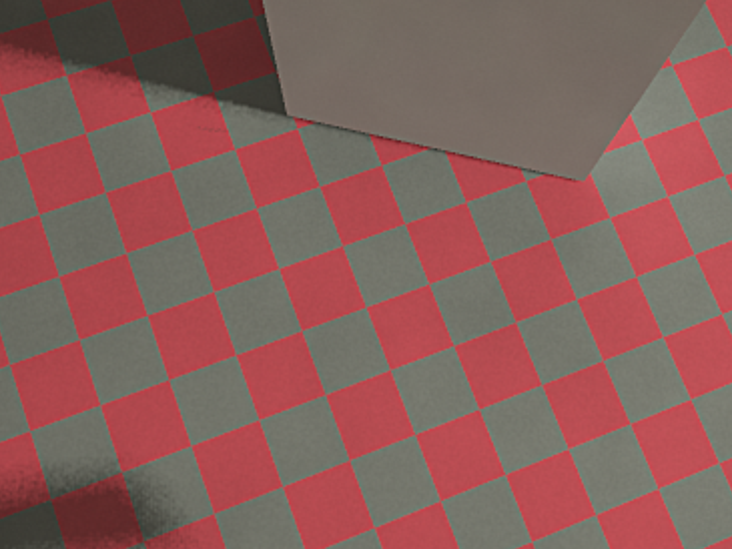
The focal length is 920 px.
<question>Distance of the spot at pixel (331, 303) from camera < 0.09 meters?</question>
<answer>nope</answer>
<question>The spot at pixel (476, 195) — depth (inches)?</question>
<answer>approx. 7.2 inches</answer>
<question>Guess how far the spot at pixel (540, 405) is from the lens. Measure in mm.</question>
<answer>approx. 174 millimeters</answer>
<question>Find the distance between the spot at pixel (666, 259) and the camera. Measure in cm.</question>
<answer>approx. 18.0 centimeters</answer>
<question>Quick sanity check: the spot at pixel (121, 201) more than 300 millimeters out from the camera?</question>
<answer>nope</answer>
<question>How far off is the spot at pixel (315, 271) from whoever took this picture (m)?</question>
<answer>approx. 0.180 meters</answer>
